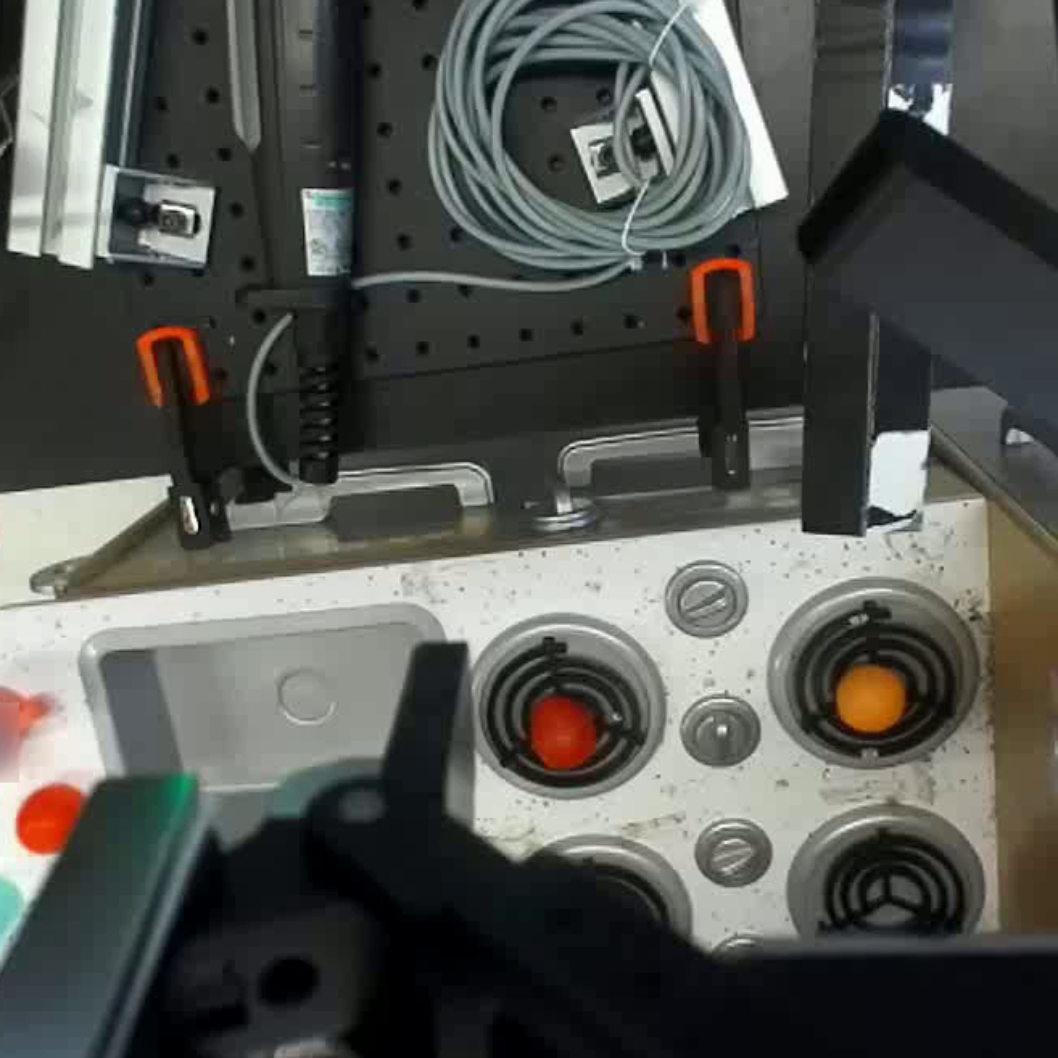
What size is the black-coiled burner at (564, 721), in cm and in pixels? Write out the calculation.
Physical span: about 10.6 cm
Edges: (490, 684), (634, 756)
Span in the image = sqrt((634 - 490)^2 + (756 - 684)^2) = 161 px
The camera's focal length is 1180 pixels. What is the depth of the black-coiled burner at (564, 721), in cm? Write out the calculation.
Depth = focal length * physical span / span in the image = 1180 * 10.6 / 161 = 77.7 cm
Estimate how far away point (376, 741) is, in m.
0.88
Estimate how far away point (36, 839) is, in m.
0.81
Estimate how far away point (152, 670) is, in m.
0.86
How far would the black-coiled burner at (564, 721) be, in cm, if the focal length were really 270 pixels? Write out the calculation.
Depth = focal length * physical span / span in the image = 270 * 10.6 / 161 = 17.8 cm
